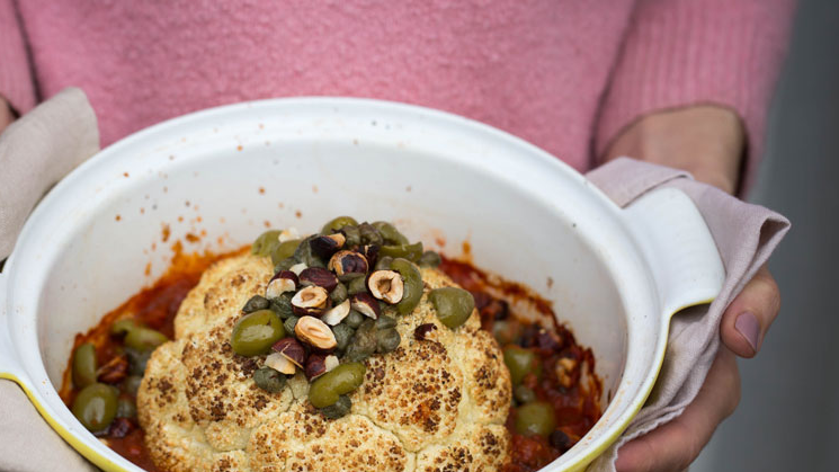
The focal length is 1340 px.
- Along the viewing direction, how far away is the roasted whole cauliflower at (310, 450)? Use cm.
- 51.1 cm
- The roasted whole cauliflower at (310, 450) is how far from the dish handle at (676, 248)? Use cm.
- 16.9 cm
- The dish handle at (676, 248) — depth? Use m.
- 0.540 m
